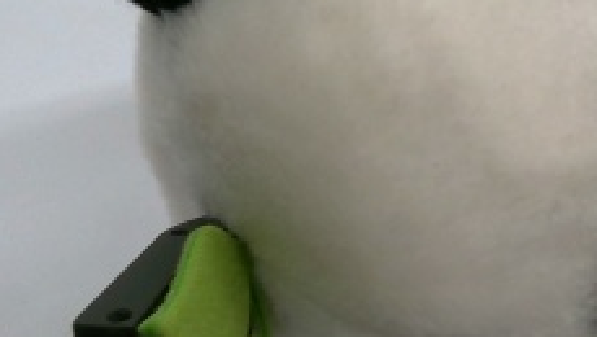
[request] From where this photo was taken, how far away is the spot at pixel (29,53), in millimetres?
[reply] The spot at pixel (29,53) sits about 237mm away.
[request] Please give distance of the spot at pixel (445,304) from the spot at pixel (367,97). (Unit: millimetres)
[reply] roughly 33mm
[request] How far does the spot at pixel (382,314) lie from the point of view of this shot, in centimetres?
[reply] The depth is 8.5cm.
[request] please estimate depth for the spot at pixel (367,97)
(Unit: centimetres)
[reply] Maybe 7.5cm.
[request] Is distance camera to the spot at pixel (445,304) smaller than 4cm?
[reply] Nope
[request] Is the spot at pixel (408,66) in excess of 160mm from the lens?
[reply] Nope
